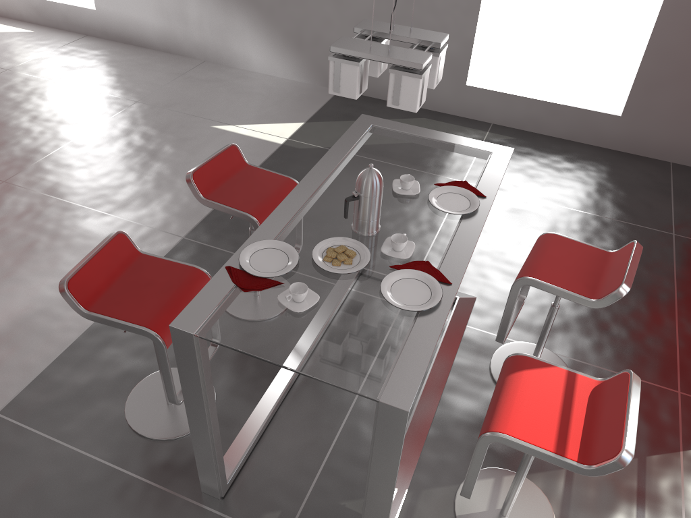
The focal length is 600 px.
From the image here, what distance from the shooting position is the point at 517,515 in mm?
2500

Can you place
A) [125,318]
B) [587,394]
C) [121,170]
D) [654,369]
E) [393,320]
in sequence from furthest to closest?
[121,170] → [654,369] → [125,318] → [587,394] → [393,320]

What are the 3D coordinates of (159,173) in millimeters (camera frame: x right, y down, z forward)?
(-1381, -634, 4446)

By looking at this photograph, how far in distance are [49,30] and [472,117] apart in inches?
188

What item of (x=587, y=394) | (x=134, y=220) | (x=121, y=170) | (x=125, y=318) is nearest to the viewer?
(x=587, y=394)

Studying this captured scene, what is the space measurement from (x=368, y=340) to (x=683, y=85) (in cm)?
404

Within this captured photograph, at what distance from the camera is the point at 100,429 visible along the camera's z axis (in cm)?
274

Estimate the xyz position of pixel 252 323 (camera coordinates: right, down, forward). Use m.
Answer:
(-0.30, 0.21, 1.92)

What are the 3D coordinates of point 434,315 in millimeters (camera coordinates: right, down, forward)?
(297, 189, 1985)

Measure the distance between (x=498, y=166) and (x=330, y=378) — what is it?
1486mm

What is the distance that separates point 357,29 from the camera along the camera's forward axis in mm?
1983

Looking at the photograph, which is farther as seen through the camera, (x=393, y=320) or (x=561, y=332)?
(x=561, y=332)

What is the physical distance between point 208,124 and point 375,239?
326cm

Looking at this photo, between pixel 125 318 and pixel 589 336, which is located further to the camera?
pixel 589 336

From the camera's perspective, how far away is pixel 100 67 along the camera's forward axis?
590 centimetres

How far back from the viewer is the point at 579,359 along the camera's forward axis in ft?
10.5

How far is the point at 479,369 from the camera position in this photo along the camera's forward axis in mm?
3125

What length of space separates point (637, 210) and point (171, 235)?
10.9 ft

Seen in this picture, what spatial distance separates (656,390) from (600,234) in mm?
1357

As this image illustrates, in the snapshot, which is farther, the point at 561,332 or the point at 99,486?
the point at 561,332

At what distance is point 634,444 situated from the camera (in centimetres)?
182

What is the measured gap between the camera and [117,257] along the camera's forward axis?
8.09 ft

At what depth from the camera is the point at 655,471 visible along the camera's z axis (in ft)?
8.87
